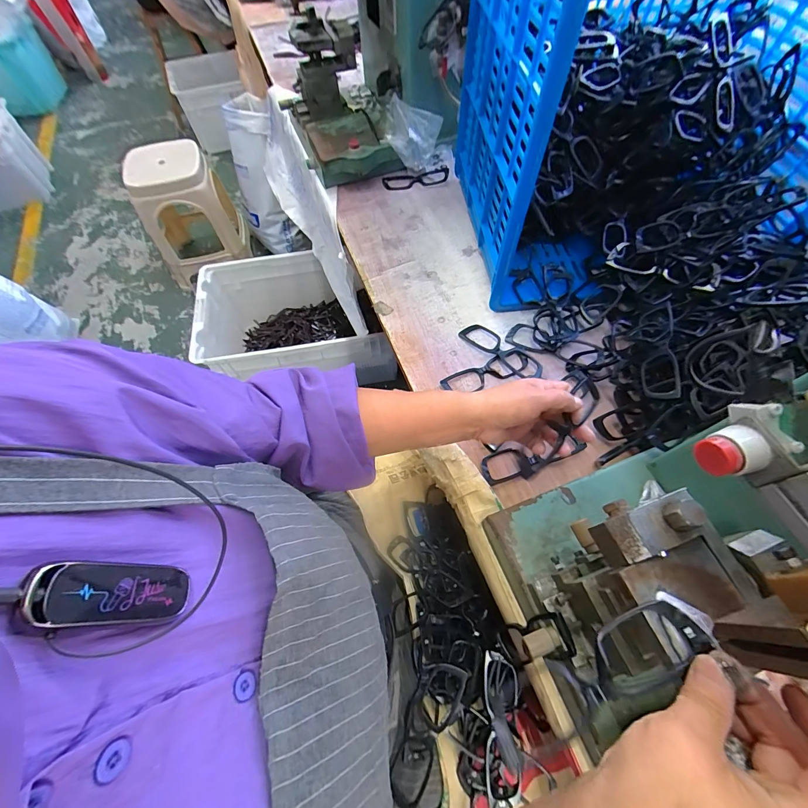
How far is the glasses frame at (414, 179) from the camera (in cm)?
76.3
